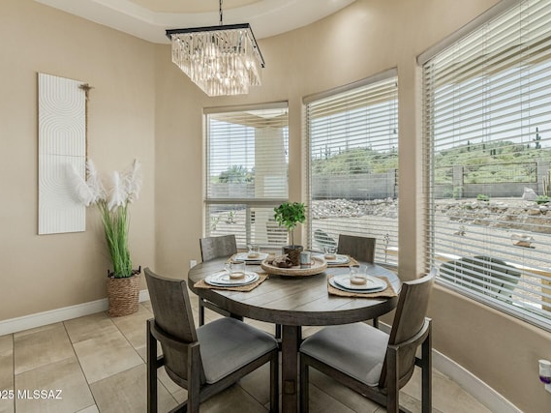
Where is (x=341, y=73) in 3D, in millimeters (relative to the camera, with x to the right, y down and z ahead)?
(671, -1350, 2919)

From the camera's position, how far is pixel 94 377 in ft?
7.19

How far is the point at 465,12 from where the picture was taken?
6.27ft

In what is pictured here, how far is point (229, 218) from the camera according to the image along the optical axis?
3.77m

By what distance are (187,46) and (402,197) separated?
82.6 inches

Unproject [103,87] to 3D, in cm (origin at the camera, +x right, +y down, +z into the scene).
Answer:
(-195, -136, 342)

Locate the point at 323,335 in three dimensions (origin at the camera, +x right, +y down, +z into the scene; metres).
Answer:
(0.30, 0.79, 1.78)

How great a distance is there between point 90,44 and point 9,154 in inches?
57.3

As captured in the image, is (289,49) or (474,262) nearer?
(474,262)

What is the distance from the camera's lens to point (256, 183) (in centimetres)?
364

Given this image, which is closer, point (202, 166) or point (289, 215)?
point (289, 215)

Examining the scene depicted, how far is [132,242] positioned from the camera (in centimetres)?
367

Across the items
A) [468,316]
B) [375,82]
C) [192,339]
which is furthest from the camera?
[375,82]

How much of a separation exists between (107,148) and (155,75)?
1128mm

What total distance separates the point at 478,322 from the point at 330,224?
1621 millimetres

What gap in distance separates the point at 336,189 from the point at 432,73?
1.34m

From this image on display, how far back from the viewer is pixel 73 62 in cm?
323

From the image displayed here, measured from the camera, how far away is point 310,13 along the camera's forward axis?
303 centimetres

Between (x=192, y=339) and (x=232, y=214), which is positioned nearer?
(x=192, y=339)

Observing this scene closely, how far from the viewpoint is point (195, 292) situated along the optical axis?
6.01ft

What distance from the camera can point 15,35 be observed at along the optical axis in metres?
2.90

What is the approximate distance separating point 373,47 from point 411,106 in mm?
732

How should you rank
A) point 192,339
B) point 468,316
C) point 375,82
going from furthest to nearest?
1. point 375,82
2. point 468,316
3. point 192,339
